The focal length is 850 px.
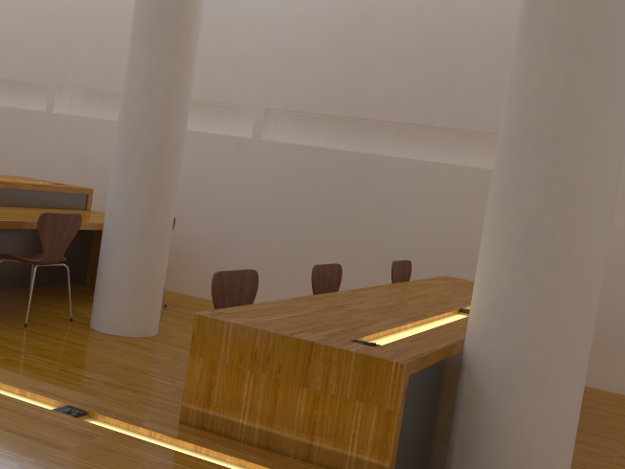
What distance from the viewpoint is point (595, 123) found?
2796mm

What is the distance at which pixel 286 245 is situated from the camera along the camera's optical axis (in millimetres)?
6793

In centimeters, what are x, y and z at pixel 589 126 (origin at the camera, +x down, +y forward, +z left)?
(-35, 279, -90)

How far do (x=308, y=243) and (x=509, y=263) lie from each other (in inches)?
154

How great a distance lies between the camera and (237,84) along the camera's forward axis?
22.9ft

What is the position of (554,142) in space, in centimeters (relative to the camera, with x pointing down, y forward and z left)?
(-30, 281, -79)

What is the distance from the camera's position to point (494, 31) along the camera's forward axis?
20.1 ft

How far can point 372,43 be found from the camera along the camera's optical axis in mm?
6502

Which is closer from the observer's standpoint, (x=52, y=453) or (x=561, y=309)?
(x=52, y=453)

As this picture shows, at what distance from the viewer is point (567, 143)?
9.18 feet

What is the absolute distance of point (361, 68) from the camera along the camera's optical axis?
6.54m

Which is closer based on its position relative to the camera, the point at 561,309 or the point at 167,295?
the point at 561,309

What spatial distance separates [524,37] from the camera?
2.91 m

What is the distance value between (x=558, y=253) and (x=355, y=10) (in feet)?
13.7

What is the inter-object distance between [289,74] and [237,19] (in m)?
0.68

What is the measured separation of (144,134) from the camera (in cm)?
509

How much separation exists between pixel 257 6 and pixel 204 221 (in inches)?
72.0

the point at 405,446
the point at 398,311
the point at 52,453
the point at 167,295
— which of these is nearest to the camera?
the point at 52,453

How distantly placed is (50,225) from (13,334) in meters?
0.69

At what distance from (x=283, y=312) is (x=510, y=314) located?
0.82 meters

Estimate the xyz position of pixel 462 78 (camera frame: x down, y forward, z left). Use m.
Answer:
(-1.14, 6.22, -1.10)

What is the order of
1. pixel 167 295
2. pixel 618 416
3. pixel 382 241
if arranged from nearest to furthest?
pixel 618 416 < pixel 382 241 < pixel 167 295

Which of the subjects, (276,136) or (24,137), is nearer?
(276,136)
